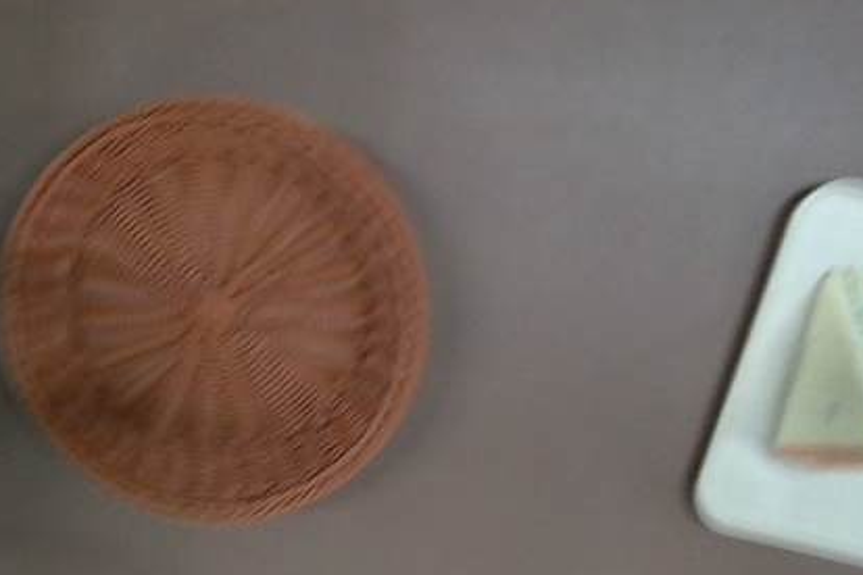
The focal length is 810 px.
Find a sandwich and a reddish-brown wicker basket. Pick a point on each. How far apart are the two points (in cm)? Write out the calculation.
Sandwich: at (859, 373), depth ≈ 53.1 cm
Reddish-brown wicker basket: at (215, 309), depth ≈ 58.1 cm
Gap across the image ≈ 43.4 cm
Depth gap = 58.1 − 53.1 = 5.0 cm
Total distance = √(gap across the image² + depth gap²) = √(43.4² + 5.0²) = 43.7 cm
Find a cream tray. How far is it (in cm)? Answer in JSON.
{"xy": [818, 505], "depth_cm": 60.2}
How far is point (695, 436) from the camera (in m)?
0.60
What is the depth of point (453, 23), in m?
0.55
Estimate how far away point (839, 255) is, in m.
0.57
